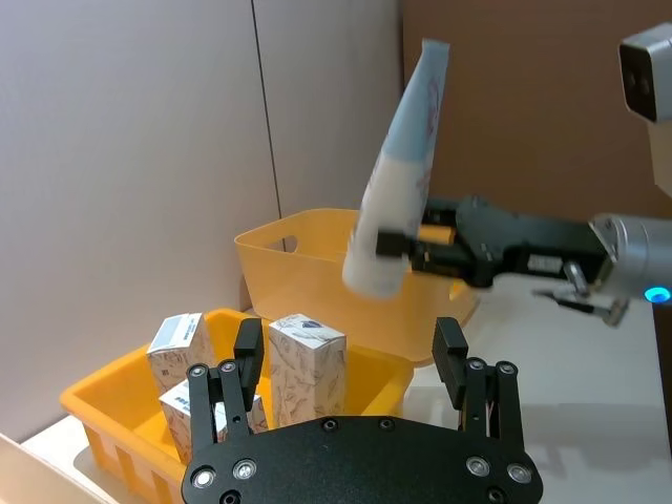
How long would a straight line from the surface at x=353, y=50 to the surface at x=238, y=190 be? Reply in plain English. -> Between the surface at x=353, y=50 and the surface at x=238, y=190, the distance is 0.391 m.
how far is it the surface at x=618, y=260 to the surface at x=671, y=334
Reply in plain English. -> Measured point to point, the surface at x=618, y=260 and the surface at x=671, y=334 are 0.703 m apart.
depth of the surface at x=671, y=334
Reply in plain English. -> The depth of the surface at x=671, y=334 is 0.776 m.
Is distance camera to the surface at x=645, y=265 smaller than 0.56 m? -> yep
Can you see whether the surface at x=238, y=190 or the surface at x=618, y=260 is farther from the camera? Reply in plain English. -> Given the surface at x=238, y=190 and the surface at x=618, y=260, the farther one from the lens is the surface at x=238, y=190.
Does the surface at x=353, y=50 appear deeper in the image than the surface at x=165, y=424? -> yep
